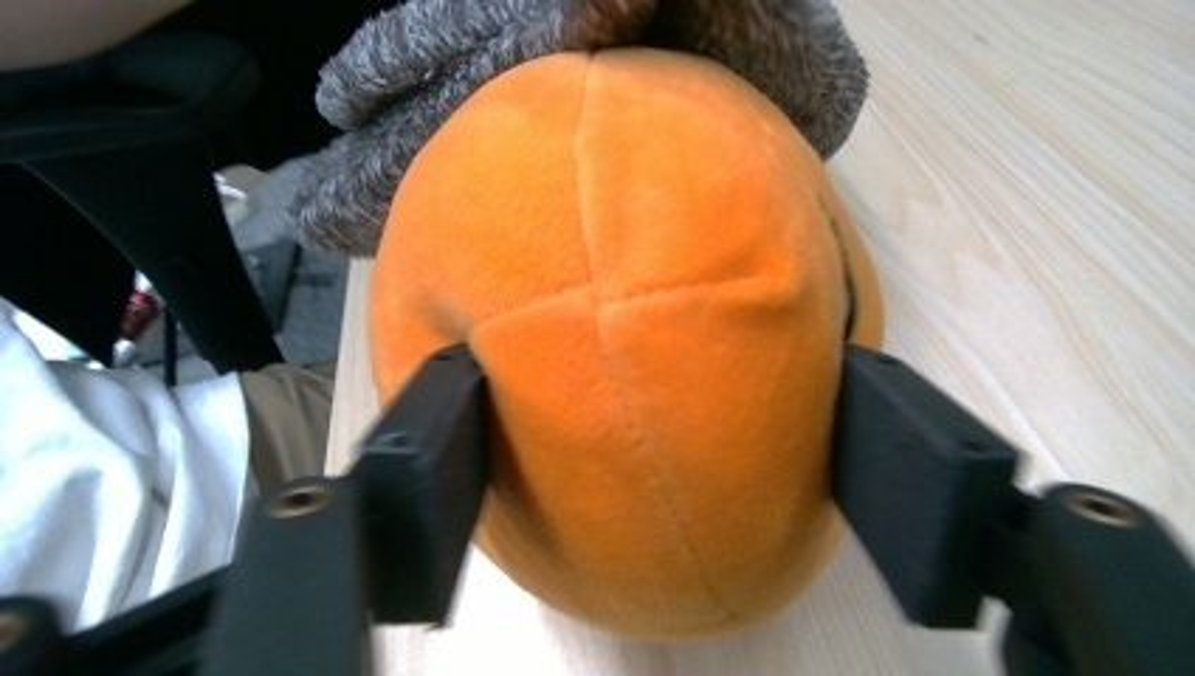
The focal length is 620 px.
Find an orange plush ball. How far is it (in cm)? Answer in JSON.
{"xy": [624, 246], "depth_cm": 8.3}
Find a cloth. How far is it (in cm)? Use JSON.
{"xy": [125, 483], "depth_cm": 26.8}
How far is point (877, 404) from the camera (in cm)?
8.3
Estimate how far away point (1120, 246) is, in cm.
22.4
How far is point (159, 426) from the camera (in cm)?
31.3
